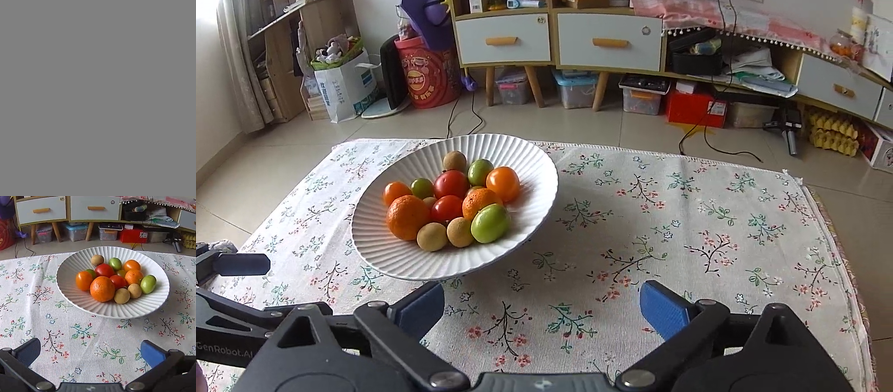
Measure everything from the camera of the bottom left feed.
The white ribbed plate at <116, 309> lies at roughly 23.7 cm from the camera.
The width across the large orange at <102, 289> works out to 3.9 cm.
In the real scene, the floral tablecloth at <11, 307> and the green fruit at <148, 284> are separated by 25.1 cm, point to point.
